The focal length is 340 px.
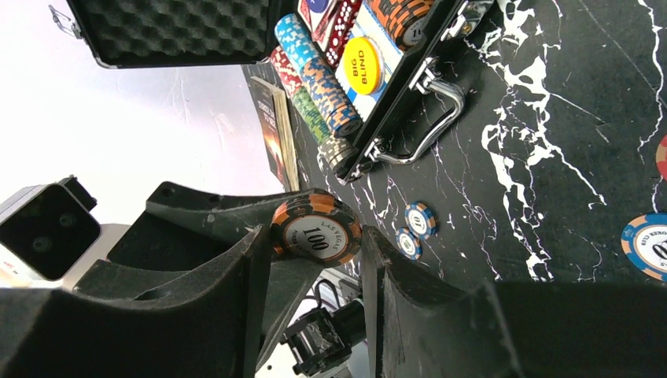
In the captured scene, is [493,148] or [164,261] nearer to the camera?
[164,261]

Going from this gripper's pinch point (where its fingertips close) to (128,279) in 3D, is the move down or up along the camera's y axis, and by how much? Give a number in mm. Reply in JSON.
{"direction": "down", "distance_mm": 25}

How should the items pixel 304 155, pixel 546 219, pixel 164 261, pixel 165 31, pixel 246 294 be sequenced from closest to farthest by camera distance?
pixel 246 294, pixel 164 261, pixel 546 219, pixel 165 31, pixel 304 155

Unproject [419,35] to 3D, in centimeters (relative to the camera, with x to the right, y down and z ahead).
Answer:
(6.0, -11.0, 23.8)

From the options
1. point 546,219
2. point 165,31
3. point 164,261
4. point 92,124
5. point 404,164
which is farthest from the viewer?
point 92,124

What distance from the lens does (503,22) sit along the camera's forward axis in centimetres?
21.4

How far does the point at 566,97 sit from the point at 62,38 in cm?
80.2

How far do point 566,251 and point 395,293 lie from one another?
21.5 centimetres

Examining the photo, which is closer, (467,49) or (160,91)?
(467,49)

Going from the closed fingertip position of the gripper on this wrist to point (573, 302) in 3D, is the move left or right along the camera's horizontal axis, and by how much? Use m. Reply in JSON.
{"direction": "right", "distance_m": 0.031}

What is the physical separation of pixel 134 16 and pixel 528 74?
393 millimetres

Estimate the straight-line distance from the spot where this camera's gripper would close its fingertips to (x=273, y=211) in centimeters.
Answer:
3.9

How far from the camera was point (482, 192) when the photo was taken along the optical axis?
0.911ft

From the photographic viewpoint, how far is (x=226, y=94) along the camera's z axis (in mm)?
750

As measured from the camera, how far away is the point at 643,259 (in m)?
0.190

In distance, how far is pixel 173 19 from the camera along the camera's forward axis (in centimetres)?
38.7

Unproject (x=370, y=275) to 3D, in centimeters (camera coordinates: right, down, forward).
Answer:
(0.9, 2.1, 8.8)

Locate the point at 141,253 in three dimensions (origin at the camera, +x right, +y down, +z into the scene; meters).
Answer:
(-0.102, 0.033, 0.180)

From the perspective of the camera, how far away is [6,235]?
166 mm

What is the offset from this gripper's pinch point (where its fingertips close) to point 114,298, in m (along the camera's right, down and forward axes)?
(-0.095, 0.032, 0.009)

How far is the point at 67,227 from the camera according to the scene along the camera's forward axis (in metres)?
0.191

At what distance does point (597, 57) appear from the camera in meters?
0.178

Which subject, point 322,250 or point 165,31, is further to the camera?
point 165,31

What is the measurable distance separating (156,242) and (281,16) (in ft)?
1.019

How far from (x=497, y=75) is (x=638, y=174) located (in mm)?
100

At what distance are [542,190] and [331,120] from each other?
20.8cm

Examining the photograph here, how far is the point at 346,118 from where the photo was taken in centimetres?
35.0
